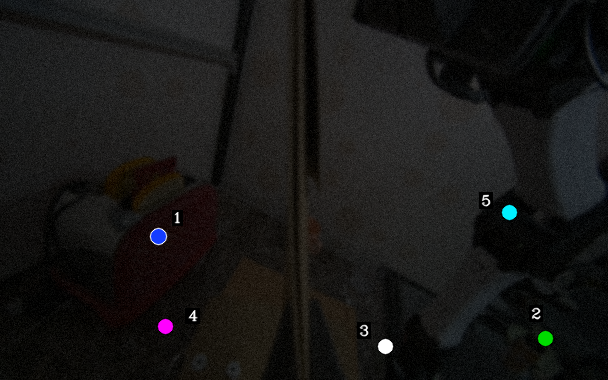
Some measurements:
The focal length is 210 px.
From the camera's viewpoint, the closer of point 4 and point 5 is point 5.
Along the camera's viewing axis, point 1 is three hundred sixty-seven millimetres out.
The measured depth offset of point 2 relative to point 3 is two hundred five millimetres.
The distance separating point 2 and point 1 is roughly one thousand two hundred fifteen millimetres.
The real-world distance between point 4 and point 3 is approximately four hundred ninety-five millimetres.
